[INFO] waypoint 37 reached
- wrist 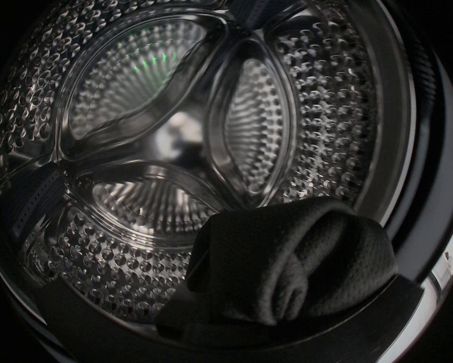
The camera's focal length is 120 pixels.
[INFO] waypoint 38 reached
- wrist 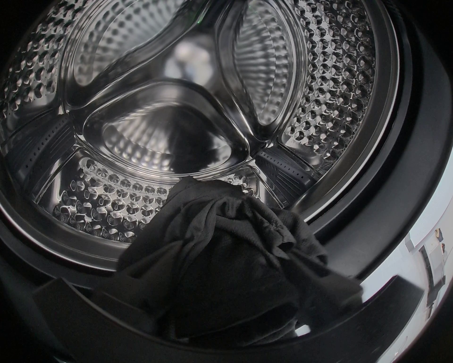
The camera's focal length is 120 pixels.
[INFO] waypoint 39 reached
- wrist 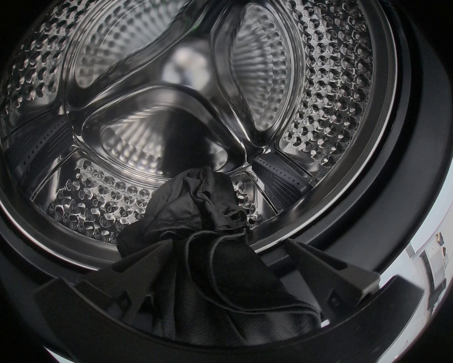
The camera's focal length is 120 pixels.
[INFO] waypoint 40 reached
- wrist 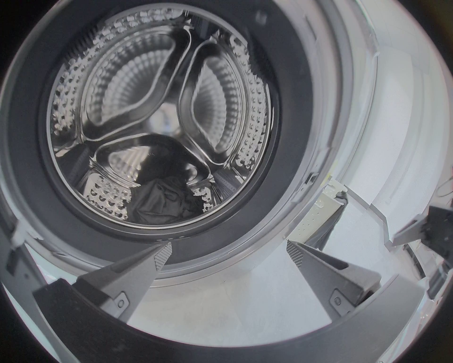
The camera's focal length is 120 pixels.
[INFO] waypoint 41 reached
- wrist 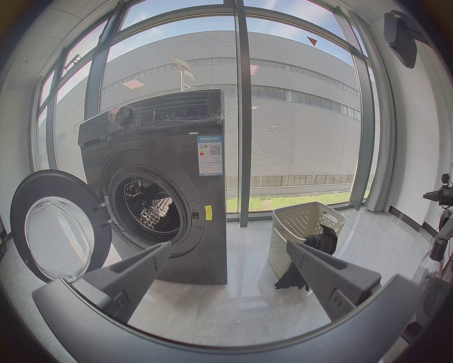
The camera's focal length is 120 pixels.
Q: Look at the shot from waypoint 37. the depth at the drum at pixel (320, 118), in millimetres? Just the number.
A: 188
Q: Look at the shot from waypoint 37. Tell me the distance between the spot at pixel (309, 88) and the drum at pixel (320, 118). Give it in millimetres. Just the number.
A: 65
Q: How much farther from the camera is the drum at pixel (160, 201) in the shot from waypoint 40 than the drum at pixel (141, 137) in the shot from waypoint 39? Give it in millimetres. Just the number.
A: 91
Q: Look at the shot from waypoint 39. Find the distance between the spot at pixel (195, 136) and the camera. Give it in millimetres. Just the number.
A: 249
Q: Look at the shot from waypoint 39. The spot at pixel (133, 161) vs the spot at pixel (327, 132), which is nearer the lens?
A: spot at pixel (327, 132)
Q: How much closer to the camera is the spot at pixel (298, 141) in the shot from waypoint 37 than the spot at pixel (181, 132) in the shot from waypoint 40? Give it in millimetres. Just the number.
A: 65
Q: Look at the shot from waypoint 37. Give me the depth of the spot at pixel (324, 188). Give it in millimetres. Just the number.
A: 210
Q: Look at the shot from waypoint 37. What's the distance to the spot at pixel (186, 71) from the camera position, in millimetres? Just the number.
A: 136
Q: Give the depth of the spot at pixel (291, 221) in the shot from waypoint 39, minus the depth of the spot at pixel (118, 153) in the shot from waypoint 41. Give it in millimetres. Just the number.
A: -211
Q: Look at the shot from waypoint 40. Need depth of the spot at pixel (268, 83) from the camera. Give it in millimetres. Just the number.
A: 115
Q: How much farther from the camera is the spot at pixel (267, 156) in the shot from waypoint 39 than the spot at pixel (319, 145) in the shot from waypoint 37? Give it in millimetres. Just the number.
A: 79
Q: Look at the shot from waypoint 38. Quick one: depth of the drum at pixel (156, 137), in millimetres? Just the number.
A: 228
